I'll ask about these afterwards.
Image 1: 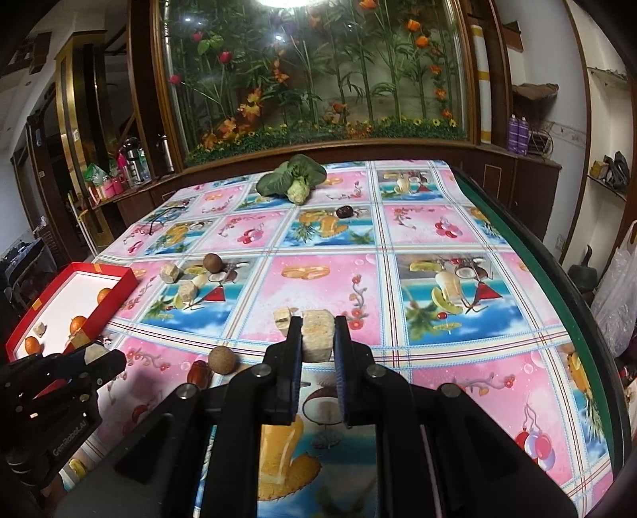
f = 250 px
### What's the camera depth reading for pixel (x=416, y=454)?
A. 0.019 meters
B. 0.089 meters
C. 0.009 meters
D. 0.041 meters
D. 0.041 meters

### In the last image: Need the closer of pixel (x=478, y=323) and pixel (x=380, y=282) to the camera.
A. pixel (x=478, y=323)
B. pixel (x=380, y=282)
A. pixel (x=478, y=323)

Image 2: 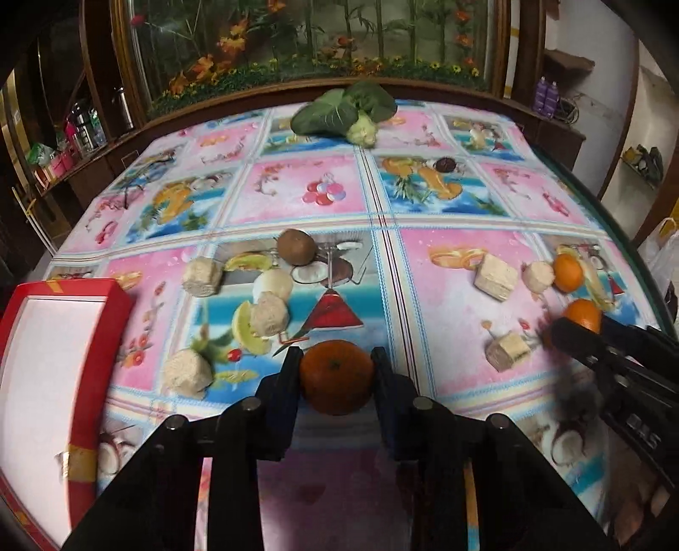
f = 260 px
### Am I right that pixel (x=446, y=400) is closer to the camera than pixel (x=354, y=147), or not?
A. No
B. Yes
B. Yes

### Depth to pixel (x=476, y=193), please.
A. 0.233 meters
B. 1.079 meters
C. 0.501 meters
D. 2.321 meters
A. 0.233 meters

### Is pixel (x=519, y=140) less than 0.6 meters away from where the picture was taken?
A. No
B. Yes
B. Yes

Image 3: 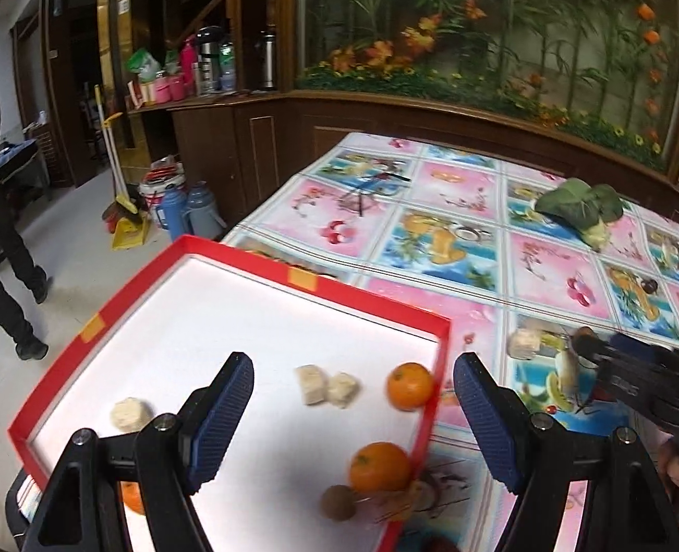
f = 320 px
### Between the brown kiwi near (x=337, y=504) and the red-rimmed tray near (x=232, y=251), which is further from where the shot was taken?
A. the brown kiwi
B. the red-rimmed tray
B. the red-rimmed tray

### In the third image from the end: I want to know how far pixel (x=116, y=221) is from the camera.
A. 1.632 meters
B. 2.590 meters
A. 1.632 meters

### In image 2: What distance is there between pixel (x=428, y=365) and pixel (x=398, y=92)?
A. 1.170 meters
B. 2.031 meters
A. 1.170 meters

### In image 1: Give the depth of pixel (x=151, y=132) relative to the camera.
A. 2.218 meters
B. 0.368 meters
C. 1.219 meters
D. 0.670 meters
C. 1.219 meters

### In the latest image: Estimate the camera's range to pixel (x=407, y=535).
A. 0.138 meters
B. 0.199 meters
A. 0.138 meters

